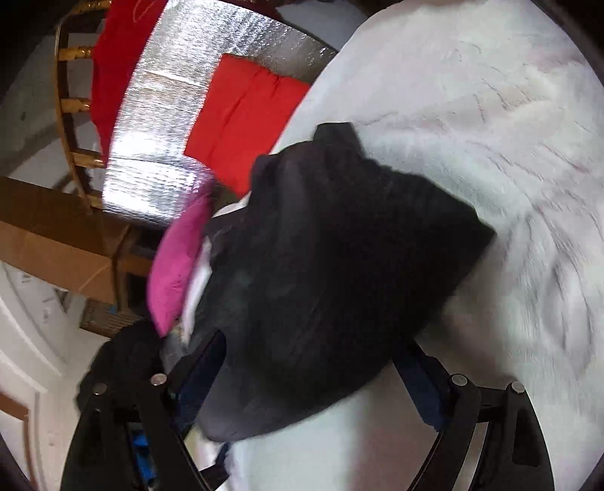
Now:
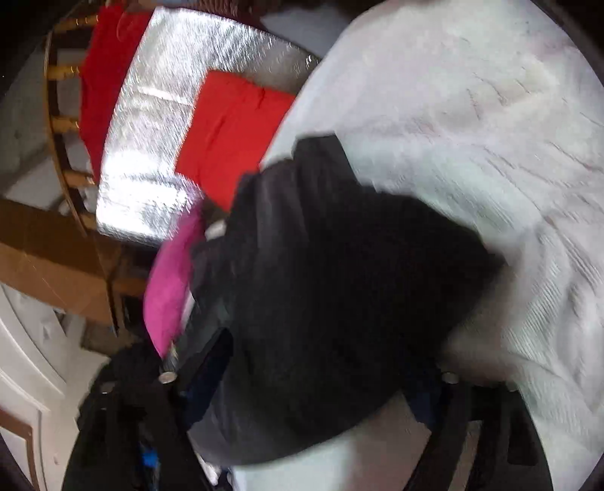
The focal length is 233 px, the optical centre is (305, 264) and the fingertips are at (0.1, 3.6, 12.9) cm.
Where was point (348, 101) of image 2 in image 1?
[361, 95]
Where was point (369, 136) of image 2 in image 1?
[382, 128]
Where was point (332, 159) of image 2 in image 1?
[350, 145]
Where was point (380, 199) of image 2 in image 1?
[396, 178]
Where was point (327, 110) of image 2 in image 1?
[340, 102]
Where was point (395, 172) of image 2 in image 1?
[407, 162]
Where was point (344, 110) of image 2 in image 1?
[357, 103]
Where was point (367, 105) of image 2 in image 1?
[381, 99]
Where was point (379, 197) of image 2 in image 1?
[395, 176]
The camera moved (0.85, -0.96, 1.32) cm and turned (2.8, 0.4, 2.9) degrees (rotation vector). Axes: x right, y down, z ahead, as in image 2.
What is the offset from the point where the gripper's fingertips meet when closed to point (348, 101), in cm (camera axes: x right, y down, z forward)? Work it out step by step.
Same point in image 1: (361, 95)
Lens distortion: too large to triangulate
Estimated depth ≈ 21.2 cm
Right of the camera ≈ 4.9 cm
Down from the camera ≈ -18.4 cm
Offset = (right, down, depth) − fingertips = (4.9, -18.4, 21.2) − (0.1, 3.6, 12.9) = (4.8, -22.0, 8.3) cm
Between the fingers? no
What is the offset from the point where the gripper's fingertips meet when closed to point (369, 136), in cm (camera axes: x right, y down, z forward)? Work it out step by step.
Same point in image 1: (382, 128)
Lens distortion: too large to triangulate
Estimated depth ≈ 17.2 cm
Right of the camera ≈ 5.4 cm
Down from the camera ≈ -11.0 cm
Offset = (right, down, depth) − fingertips = (5.4, -11.0, 17.2) − (0.1, 3.6, 12.9) = (5.3, -14.6, 4.3) cm
Between the fingers? no
